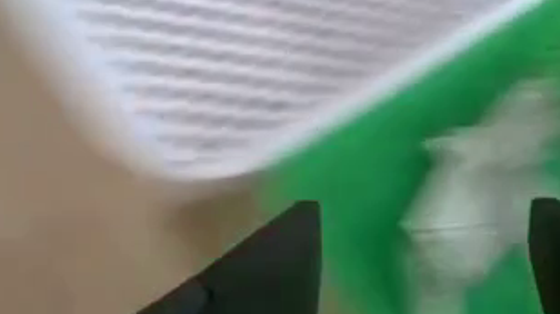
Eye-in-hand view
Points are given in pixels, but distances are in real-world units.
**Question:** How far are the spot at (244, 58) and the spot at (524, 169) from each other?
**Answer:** 12.6 centimeters

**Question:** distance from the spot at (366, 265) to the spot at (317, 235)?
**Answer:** 13.2 centimeters

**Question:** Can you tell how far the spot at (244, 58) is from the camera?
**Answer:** 23.2 centimeters

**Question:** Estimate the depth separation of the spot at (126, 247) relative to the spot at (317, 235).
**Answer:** 11.2 centimeters

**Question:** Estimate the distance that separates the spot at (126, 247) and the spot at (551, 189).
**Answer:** 17.2 centimeters

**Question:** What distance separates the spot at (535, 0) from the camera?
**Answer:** 16.8 centimeters

